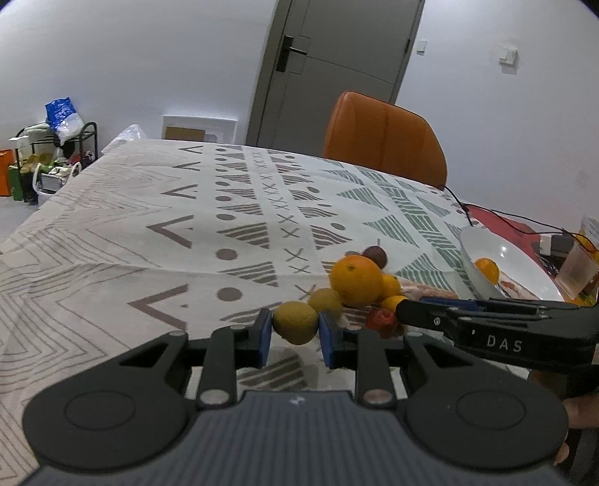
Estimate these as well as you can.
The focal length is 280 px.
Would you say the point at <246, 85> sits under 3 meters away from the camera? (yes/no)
Yes.
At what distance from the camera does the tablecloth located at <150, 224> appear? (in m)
0.233
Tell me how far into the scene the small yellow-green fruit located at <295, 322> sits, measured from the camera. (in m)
0.140
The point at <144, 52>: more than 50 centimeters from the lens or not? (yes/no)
Yes.
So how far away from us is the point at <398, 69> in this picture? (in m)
1.450
